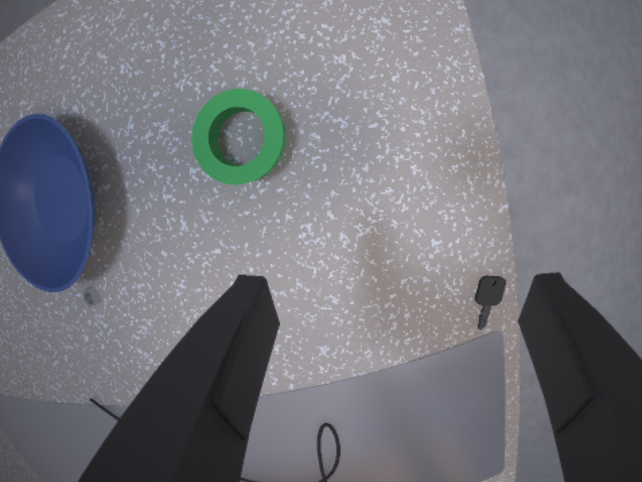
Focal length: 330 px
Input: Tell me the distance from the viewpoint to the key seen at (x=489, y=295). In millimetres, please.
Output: Depth: 208 mm.
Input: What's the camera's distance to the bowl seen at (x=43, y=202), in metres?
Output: I'd say 0.189 m.
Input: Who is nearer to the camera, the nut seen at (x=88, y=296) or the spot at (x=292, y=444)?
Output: That's the nut seen at (x=88, y=296).
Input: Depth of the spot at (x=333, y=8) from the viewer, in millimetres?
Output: 165 mm from the camera.
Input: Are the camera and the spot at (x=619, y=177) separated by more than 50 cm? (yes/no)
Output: Yes
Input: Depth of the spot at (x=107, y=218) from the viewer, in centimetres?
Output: The spot at (x=107, y=218) sits about 19.6 cm away.
